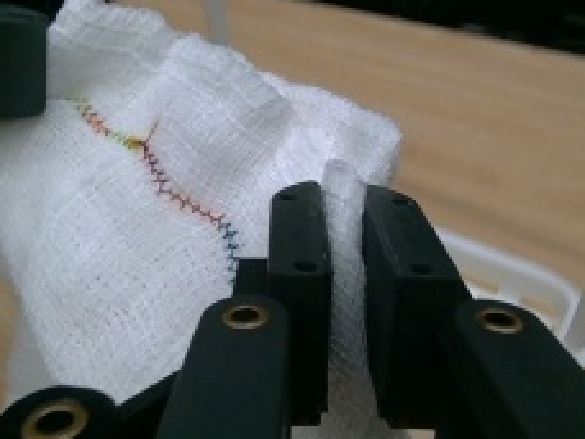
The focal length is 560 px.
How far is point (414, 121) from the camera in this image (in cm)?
37.3

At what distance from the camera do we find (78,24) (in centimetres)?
13.6

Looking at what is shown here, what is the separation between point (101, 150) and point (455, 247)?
0.175 metres

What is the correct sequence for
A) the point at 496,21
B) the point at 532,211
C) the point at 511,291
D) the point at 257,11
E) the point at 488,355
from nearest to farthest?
the point at 488,355 → the point at 511,291 → the point at 532,211 → the point at 257,11 → the point at 496,21

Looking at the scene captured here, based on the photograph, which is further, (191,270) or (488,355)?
(191,270)

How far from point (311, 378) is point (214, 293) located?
0.088ft

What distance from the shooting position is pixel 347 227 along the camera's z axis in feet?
0.325

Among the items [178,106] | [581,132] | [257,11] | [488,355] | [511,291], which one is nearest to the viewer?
[488,355]

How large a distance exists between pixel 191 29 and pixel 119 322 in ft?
1.545

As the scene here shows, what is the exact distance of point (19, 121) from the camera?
0.443ft

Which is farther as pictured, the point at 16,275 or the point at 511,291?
the point at 511,291

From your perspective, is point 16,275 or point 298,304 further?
point 16,275

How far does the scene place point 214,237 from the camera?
4.11 inches

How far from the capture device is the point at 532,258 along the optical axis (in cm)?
27.6

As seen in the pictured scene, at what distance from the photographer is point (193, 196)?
11.2cm

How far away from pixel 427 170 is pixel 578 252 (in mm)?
96

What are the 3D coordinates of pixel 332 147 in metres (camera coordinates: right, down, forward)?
(0.008, -0.014, 0.112)

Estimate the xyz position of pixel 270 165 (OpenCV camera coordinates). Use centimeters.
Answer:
(-0.4, -1.1, 11.3)

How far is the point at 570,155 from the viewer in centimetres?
33.6

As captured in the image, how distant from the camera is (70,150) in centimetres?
12.7

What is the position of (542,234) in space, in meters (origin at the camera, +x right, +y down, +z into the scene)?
(0.130, 0.008, 0.287)

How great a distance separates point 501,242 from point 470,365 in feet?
0.774

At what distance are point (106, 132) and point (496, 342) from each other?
98mm
